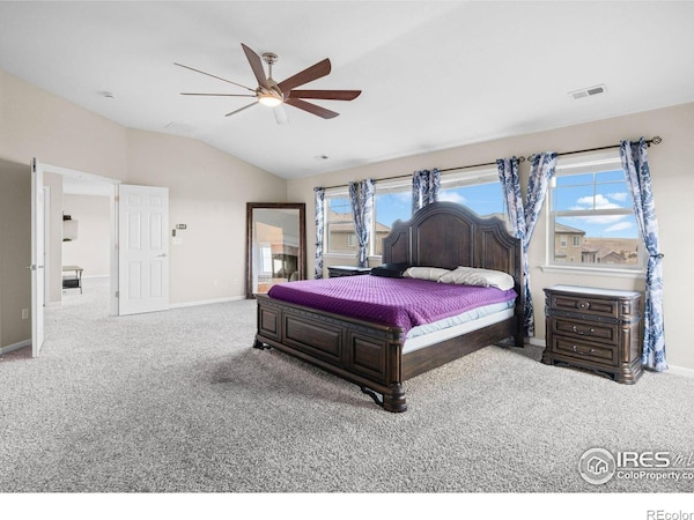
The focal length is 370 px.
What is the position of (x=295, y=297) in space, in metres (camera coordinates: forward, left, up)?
(3.70, 0.52, -0.38)

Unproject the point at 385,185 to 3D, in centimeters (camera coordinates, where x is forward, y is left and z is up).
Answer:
(619, -66, 126)

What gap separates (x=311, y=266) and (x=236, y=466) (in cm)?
580

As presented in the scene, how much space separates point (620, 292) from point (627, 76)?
1.96 metres

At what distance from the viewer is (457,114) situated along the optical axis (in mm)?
4409

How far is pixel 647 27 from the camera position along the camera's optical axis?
269 centimetres

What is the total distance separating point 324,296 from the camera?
3.40 metres

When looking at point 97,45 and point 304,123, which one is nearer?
point 97,45

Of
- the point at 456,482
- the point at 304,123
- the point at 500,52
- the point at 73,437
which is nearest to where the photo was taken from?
the point at 456,482

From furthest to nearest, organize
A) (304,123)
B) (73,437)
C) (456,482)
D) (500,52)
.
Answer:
1. (304,123)
2. (500,52)
3. (73,437)
4. (456,482)

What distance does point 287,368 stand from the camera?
357cm

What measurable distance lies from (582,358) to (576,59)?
271cm

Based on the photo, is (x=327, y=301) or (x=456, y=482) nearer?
(x=456, y=482)

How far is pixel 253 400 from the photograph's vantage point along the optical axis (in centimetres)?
285

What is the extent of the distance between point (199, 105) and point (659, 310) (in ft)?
19.8

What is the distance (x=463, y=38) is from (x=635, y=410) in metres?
3.29

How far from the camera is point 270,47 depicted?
3.57 m

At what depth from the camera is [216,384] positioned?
318cm

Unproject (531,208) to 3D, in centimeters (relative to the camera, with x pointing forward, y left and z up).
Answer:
(425, -215, 60)

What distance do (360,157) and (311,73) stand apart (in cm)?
336

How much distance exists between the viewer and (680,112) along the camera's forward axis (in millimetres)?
3400

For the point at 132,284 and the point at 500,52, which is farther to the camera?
the point at 132,284

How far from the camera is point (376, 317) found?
9.43ft
